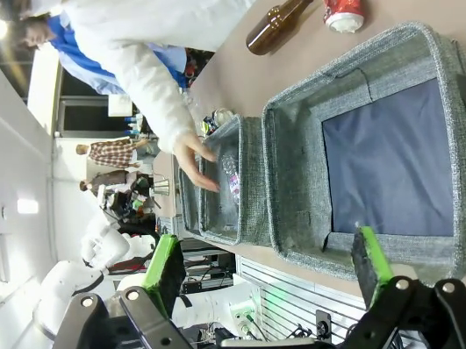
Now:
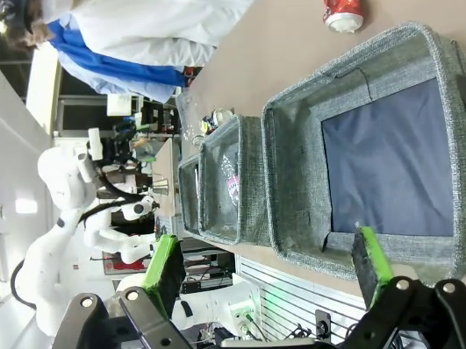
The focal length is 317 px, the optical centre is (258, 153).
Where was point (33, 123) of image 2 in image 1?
[34, 123]
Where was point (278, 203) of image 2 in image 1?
[279, 204]
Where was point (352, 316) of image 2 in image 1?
[352, 317]
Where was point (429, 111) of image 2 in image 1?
[429, 111]
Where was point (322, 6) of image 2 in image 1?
[323, 6]
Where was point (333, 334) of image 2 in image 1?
[333, 334]
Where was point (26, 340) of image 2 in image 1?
[27, 340]
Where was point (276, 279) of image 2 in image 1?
[276, 279]
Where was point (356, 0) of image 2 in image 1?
[357, 0]
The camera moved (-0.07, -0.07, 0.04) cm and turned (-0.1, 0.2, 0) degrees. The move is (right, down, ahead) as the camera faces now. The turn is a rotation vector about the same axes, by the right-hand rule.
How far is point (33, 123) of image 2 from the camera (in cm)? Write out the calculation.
Same point in image 1: (34, 123)
Lens distortion: too large to triangulate
Depth by eye ≈ 402.5 cm
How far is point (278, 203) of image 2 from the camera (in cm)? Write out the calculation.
Same point in image 1: (279, 204)
Lens distortion: small
Without the rotation = (279, 204) rotated by (0.1, -0.2, 0) degrees = (278, 203)
Parallax in x = 278 − 278 = 0 px, too small to triangulate
Depth by eye ≈ 44.9 cm
